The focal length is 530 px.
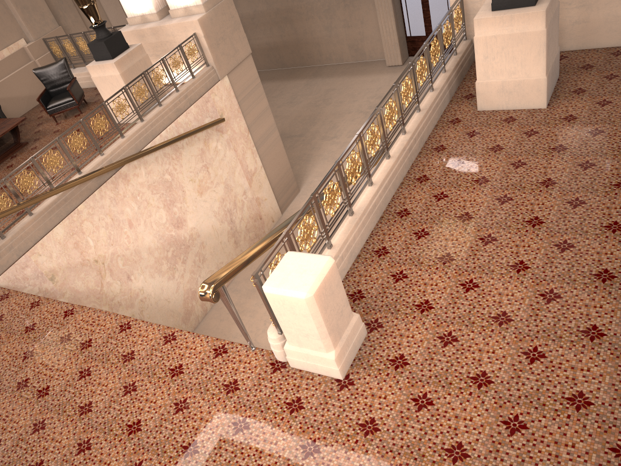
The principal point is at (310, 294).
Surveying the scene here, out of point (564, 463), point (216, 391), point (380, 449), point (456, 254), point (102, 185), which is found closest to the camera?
point (564, 463)

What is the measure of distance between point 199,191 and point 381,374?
6.08 meters

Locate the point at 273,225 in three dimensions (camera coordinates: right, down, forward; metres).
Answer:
(-0.75, -1.39, 10.74)

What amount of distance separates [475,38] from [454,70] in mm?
884

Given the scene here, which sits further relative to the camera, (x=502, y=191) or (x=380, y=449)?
(x=502, y=191)

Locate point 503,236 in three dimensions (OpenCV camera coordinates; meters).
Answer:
(1.56, -0.47, 4.32)

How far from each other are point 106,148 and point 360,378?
6286 millimetres

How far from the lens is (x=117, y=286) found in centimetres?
769

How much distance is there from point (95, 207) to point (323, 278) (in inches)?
196

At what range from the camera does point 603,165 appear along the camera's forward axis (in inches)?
181

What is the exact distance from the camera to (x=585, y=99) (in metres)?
5.40

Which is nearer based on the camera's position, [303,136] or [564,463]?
[564,463]

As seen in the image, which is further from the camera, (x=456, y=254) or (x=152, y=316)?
(x=152, y=316)

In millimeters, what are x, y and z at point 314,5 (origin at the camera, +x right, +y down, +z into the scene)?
(111, -8113, 15028)

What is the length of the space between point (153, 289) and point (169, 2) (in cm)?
464

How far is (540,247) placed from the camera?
4.11 m

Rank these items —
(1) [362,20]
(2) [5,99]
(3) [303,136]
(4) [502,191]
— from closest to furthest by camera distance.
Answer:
(4) [502,191] → (2) [5,99] → (3) [303,136] → (1) [362,20]

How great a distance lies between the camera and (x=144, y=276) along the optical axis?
8.08 metres

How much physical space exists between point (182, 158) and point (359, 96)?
7.12m

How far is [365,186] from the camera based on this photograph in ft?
15.8

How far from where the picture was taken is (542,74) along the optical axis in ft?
17.3

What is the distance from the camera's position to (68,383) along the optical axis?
4.55 m

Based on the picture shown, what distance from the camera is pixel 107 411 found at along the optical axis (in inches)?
164
